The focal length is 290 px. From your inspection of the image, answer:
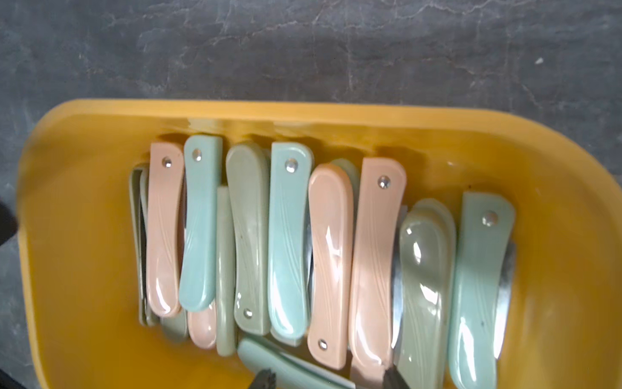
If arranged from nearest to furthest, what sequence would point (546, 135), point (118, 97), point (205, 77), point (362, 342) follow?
point (546, 135)
point (362, 342)
point (205, 77)
point (118, 97)

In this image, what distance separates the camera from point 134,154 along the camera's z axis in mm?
180

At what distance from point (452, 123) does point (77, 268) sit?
20.0cm

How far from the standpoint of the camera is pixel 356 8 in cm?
14.5

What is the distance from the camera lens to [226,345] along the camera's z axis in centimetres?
17.8

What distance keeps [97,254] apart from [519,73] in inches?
9.50

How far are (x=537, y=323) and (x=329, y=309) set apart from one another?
0.09m

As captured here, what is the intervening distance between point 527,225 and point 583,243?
0.106 feet

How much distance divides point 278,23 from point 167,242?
0.14 metres

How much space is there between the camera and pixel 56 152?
146 mm

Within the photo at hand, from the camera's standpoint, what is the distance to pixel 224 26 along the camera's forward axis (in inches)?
6.76

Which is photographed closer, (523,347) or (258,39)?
(523,347)

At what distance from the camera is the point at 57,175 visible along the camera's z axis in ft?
0.50

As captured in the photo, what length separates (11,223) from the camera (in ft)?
0.42

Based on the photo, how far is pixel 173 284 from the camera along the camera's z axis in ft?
0.59

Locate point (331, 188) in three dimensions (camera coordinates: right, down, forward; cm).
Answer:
(1.0, -0.3, 14.1)

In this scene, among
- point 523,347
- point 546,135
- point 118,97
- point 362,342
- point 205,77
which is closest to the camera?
point 546,135

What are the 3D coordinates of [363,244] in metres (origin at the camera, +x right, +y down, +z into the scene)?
(0.027, 0.023, 0.143)

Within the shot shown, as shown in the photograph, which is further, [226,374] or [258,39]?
[226,374]

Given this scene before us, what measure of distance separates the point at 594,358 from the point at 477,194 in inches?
2.54

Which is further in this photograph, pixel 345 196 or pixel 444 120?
pixel 345 196

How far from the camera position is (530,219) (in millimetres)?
116

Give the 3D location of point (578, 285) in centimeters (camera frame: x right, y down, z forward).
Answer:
(8.9, 2.8, 9.0)
